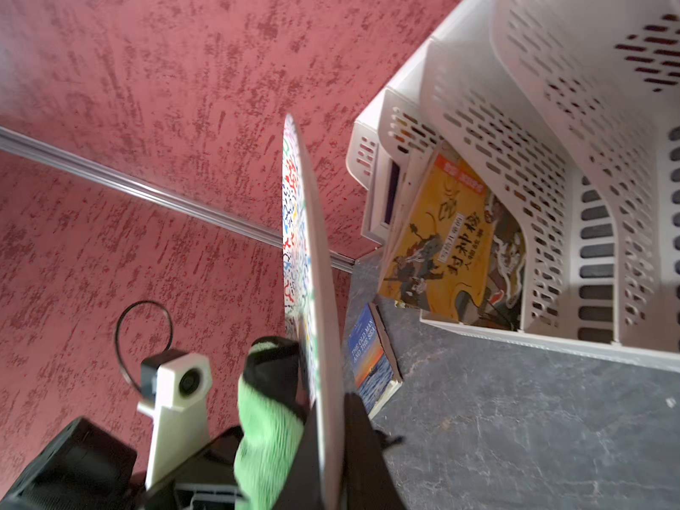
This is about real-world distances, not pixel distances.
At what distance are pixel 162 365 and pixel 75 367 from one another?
2.019 feet

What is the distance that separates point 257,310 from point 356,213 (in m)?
0.390

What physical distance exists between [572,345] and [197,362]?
1.127ft

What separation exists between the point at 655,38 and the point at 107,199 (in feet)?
3.244

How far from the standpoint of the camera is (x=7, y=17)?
37.5 centimetres

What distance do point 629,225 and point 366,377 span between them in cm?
53.9

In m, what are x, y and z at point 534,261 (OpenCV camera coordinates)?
(0.231, 0.007, 0.346)

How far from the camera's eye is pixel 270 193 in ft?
2.274

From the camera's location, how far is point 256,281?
2.767 ft

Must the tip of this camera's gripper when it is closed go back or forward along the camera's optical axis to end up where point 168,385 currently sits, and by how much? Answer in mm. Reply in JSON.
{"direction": "forward", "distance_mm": 111}

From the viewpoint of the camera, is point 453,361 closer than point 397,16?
No

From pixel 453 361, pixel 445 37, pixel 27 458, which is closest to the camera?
pixel 445 37

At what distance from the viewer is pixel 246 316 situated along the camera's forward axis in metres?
0.807

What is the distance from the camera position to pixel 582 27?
0.259 m

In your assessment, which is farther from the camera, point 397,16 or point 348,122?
point 348,122

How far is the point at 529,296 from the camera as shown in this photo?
334 millimetres

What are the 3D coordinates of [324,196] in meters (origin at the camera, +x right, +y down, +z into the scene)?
(-0.036, -0.127, 0.667)

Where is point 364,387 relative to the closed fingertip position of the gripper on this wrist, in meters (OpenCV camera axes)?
(0.057, 0.240, 0.581)

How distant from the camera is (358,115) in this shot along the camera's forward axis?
441 millimetres

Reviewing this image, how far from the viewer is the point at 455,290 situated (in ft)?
1.210

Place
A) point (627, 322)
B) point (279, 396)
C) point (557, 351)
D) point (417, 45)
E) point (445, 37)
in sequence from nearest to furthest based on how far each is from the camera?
1. point (279, 396)
2. point (627, 322)
3. point (445, 37)
4. point (417, 45)
5. point (557, 351)

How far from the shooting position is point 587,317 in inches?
13.74

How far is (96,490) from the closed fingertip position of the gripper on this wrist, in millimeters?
264

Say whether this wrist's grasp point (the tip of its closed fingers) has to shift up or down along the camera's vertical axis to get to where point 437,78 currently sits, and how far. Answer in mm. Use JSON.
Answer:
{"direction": "up", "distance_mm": 224}

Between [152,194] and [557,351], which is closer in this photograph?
[557,351]

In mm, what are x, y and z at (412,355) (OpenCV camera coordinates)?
(144, 188, 583)

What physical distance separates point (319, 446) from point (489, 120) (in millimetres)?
372
